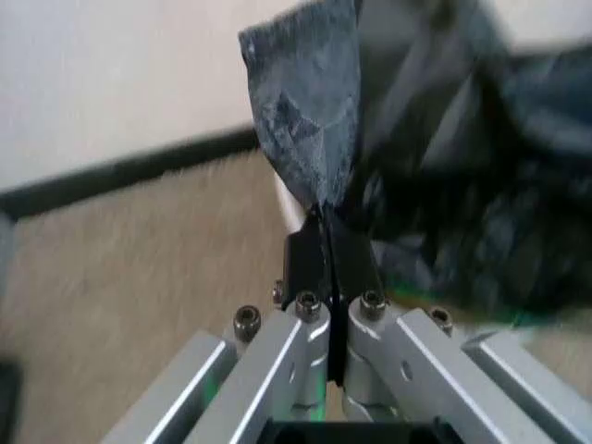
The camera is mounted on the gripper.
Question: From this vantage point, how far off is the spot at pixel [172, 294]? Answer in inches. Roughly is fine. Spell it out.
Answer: nineteen inches

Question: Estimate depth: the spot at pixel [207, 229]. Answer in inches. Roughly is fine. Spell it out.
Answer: twenty-one inches

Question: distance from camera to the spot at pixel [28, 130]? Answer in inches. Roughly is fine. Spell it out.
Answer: seventeen inches

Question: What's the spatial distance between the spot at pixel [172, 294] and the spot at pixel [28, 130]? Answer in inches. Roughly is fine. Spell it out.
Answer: eleven inches

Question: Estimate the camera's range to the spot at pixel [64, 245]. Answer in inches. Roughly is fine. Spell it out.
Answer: twenty inches

